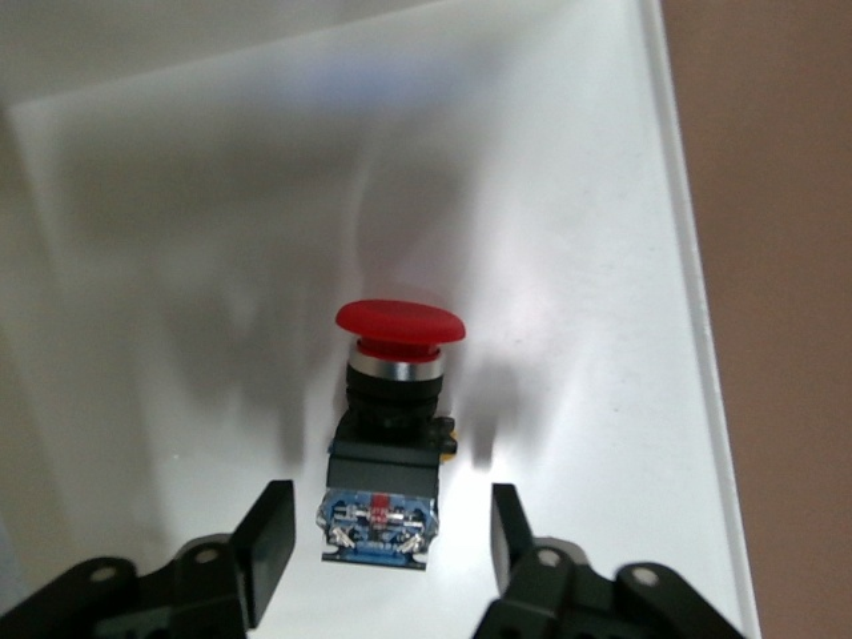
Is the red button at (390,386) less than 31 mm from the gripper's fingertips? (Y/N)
N
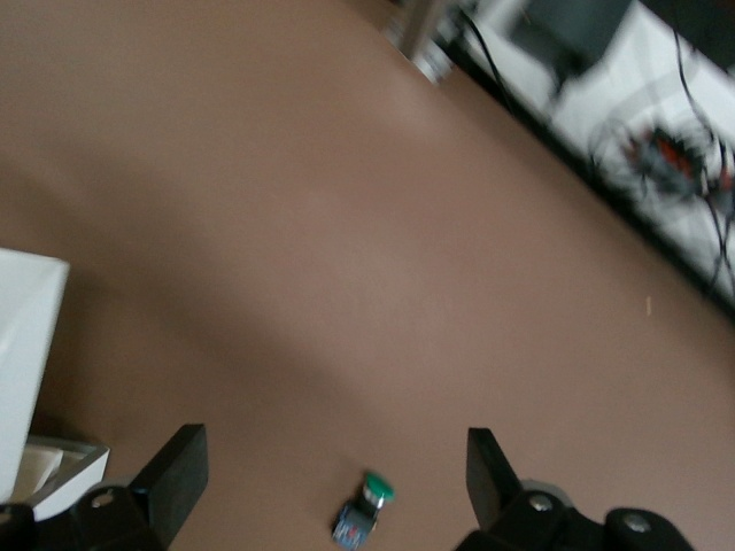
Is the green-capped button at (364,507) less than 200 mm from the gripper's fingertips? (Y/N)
N
